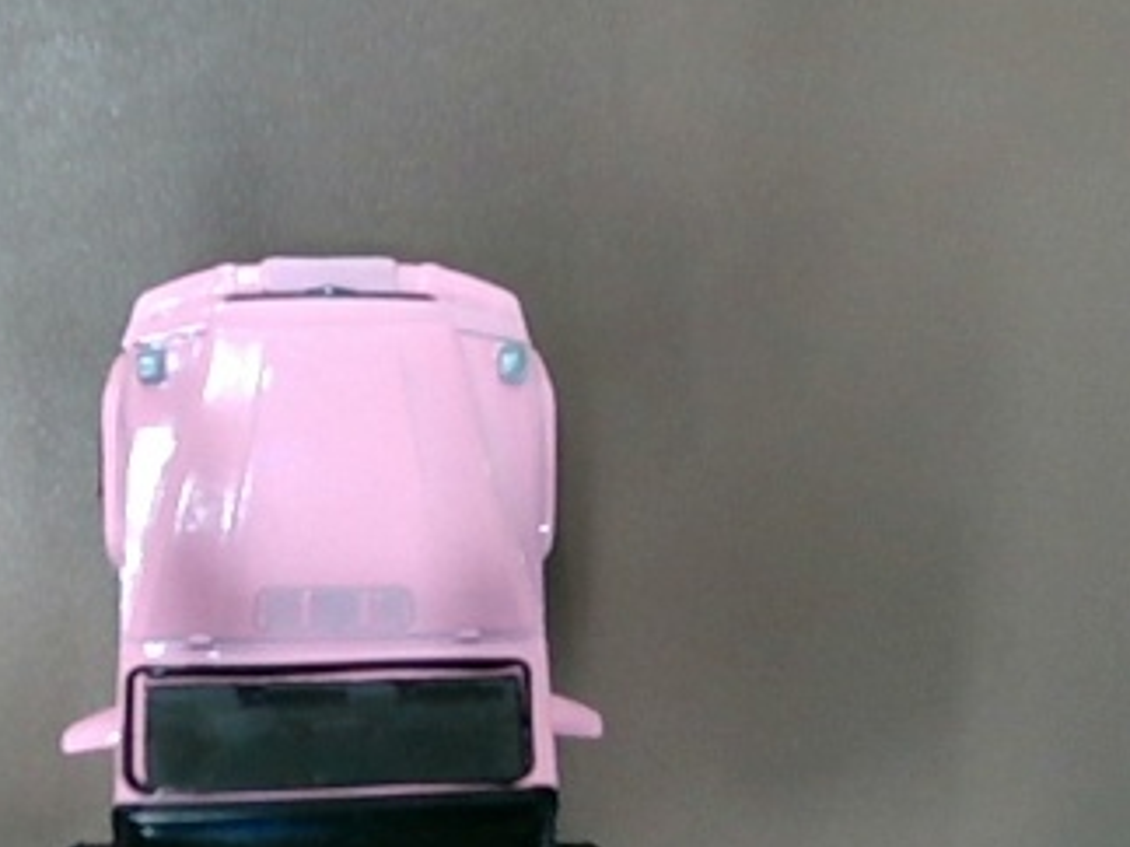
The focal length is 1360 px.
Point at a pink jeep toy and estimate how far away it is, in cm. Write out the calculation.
Location: (323, 421)
Opposite edges: (313, 262), (334, 793)
Span in the image = sqrt((334 - 313)^2 + (793 - 262)^2) = 531 px
True span ≈ 5.7 cm
Depth = focal length * true span / span in the image = 1360 * 5.7 / 531 = 14.6 cm
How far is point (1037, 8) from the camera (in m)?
0.180
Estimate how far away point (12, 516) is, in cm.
17.4
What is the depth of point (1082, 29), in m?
0.181
